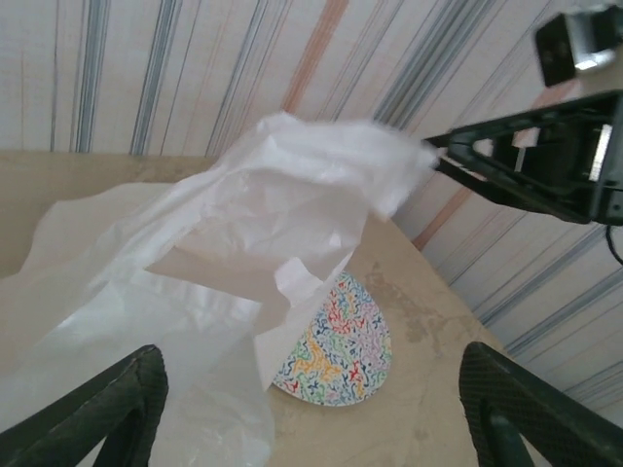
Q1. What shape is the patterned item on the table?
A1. Round, partly covered

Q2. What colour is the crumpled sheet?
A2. White

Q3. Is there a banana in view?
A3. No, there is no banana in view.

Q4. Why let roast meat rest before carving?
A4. Resting helps the meat keep more of its juices when it is cut.

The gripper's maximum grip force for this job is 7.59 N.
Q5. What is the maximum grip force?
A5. The maximum grip force is 7.59 N.

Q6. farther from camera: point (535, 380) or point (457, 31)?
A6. Point (457, 31)

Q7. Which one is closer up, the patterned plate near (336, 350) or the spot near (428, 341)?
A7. The patterned plate

